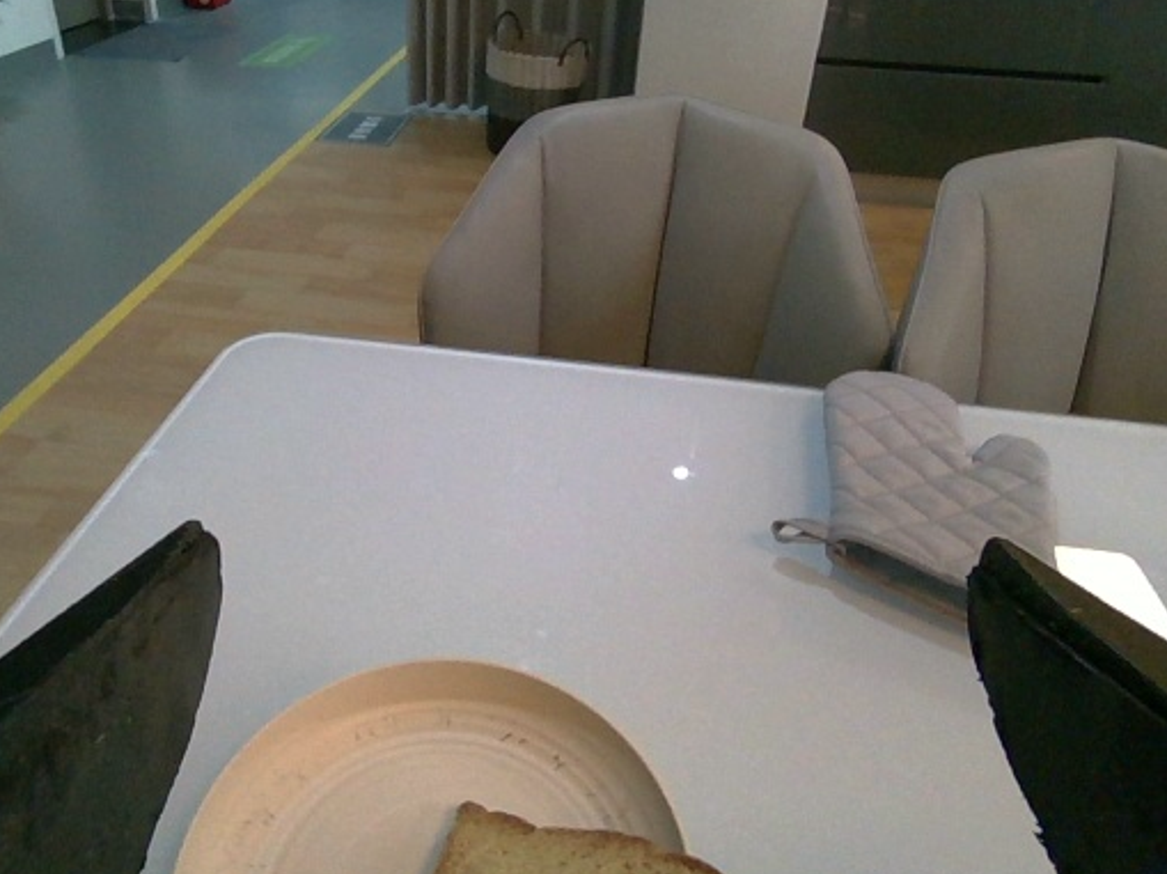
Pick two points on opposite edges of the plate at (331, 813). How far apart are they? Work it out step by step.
Physical size: about 20.4 cm
Edges: (191, 829), (624, 740)
Apparent size = sqrt((624 - 191)^2 + (829 - 740)^2) = 442 px
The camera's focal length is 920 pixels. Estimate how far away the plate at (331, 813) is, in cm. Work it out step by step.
Depth = focal length * physical size / apparent size = 920 * 20.4 / 442 = 42.5 cm
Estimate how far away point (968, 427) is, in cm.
74.8
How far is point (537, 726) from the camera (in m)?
0.47
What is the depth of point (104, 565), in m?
0.58
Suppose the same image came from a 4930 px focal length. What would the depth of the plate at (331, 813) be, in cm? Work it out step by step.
Depth = focal length * physical size / apparent size = 4930 * 20.4 / 442 = 227.5 cm
